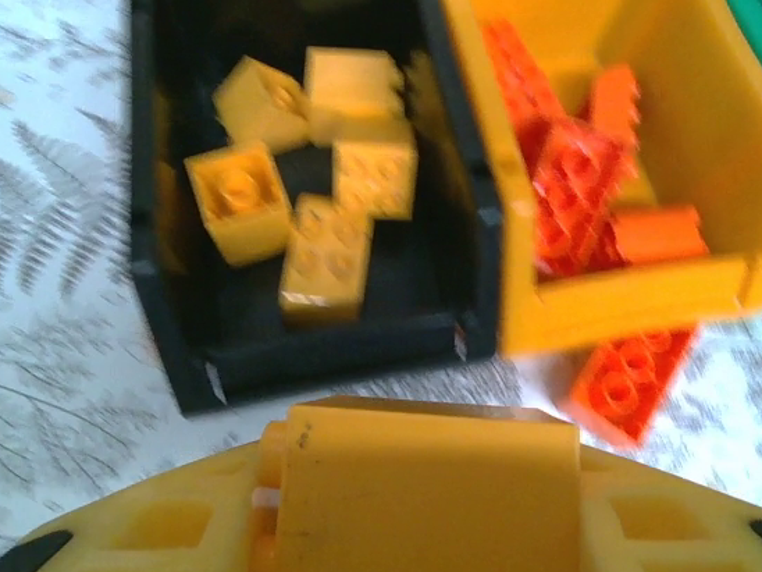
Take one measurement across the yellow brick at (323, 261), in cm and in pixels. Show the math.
Real size ≈ 3.4 cm
Edges: (287, 256), (366, 269)
Size in the image = √((366 - 287)² + (269 - 256)²) = 80 px
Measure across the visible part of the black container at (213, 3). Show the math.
Real size ≈ 11.6 cm
Edges: (132, 180), (485, 158)
Size in the image = √((485 - 132)² + (180 - 158)²) = 354 px
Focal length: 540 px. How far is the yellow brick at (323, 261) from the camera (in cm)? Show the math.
Depth = focal length × real size / size in the image = 540 × 3.4 / 80 = 22.9 cm
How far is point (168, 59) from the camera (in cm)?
21.4
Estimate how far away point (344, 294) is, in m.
0.223
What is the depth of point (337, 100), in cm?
24.4
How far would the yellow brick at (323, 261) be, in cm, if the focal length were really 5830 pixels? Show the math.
Depth = focal length × real size / size in the image = 5830 × 3.4 / 80 = 247.8 cm
